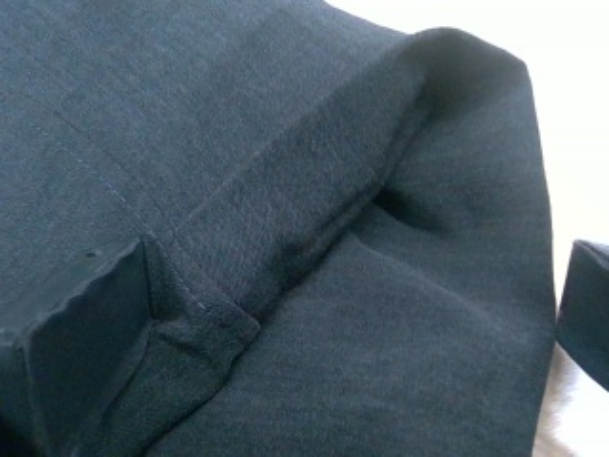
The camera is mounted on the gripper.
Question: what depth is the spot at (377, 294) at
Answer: Approx. 9.4 centimetres.

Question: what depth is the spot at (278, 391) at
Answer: Approx. 8.5 centimetres.

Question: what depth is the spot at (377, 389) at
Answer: Approx. 8.3 centimetres.

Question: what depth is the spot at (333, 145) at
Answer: Approx. 10.2 centimetres.

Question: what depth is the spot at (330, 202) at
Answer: Approx. 9.9 centimetres.

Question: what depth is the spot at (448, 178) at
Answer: Approx. 10.3 centimetres.

